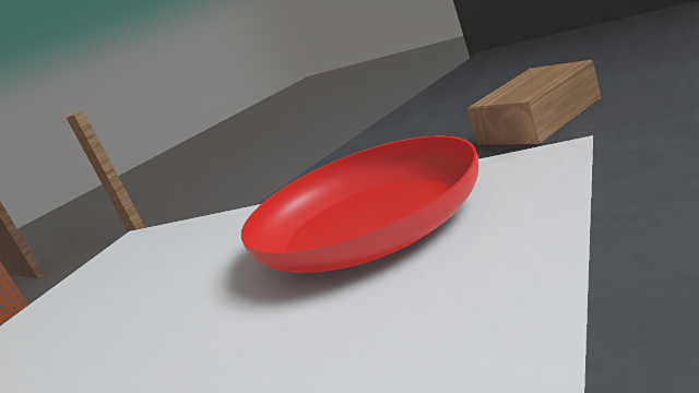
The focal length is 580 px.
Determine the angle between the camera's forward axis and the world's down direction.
71°.
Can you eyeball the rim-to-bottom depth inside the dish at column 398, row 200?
0.017 metres.
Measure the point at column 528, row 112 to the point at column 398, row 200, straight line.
0.076 metres.
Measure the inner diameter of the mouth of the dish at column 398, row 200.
0.110 metres.
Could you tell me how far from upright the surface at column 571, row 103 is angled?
0°.
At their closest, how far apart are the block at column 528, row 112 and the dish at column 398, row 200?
0.030 metres.
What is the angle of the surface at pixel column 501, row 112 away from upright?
0°.
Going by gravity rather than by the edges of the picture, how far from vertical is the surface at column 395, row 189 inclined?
90°.
